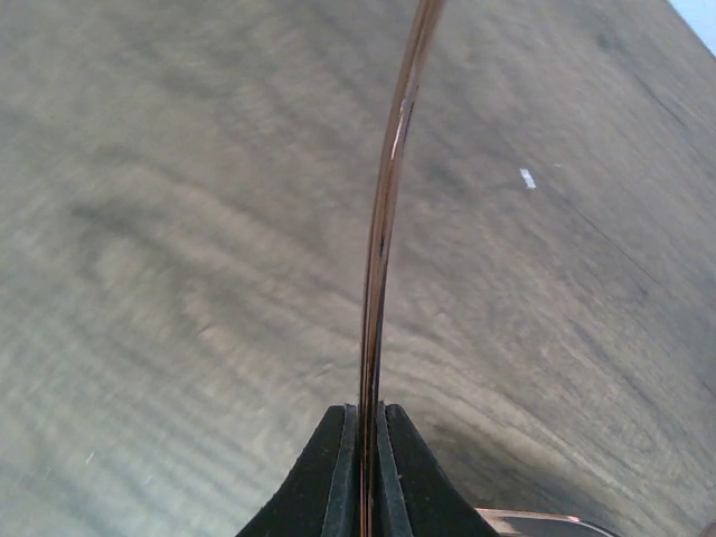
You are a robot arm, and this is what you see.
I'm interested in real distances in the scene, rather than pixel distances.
measured distance the spot at (261, 285) to the spot at (55, 407): 99 millimeters
shallower of the spot at (691, 227) and the spot at (206, 217): the spot at (206, 217)
the spot at (37, 495) to the spot at (444, 91) straight line: 288 millimeters
camera range to the spot at (444, 91): 271 millimeters
